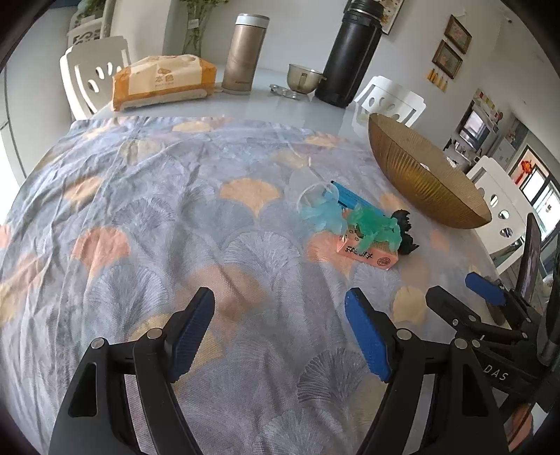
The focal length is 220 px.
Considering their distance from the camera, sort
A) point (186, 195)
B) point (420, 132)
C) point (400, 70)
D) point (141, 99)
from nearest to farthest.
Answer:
point (186, 195), point (141, 99), point (400, 70), point (420, 132)

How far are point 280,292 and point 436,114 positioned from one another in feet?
5.452

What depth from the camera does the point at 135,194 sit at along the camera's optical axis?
0.156m

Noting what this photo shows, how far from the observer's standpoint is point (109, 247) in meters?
0.121

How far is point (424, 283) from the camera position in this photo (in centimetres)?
18.1

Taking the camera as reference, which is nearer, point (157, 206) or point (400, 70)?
point (157, 206)

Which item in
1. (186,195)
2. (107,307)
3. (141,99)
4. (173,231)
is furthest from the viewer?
(141,99)

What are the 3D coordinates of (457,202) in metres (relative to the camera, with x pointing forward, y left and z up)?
(0.178, -0.203, 0.036)

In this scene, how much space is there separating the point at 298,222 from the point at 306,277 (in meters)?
0.053

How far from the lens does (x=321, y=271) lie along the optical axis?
0.160 m

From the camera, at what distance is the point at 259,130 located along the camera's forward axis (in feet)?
0.924

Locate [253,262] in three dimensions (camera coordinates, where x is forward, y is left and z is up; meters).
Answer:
(0.150, 0.017, -0.020)

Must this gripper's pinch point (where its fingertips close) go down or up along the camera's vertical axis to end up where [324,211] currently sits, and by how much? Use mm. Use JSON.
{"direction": "up", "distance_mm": 53}

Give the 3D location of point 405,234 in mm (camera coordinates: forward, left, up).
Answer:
(186, -127, -1)

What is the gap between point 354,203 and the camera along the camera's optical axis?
20.8 centimetres

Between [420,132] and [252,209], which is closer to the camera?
[252,209]

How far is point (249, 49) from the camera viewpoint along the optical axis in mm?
320

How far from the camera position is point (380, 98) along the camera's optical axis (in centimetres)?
72.3

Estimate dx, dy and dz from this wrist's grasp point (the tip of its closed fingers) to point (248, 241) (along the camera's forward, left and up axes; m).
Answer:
(0.029, 0.021, 0.029)

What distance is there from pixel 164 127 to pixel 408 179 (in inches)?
12.55

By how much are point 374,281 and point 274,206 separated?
4.30 inches

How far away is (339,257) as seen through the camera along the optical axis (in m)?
0.173

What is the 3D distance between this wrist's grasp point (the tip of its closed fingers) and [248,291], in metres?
0.019

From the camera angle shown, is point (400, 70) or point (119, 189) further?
point (400, 70)

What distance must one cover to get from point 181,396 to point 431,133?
5.898 ft

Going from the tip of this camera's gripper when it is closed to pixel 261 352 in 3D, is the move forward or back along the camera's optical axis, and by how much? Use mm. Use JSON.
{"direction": "back", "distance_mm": 19}

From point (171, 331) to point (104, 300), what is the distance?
0.072m
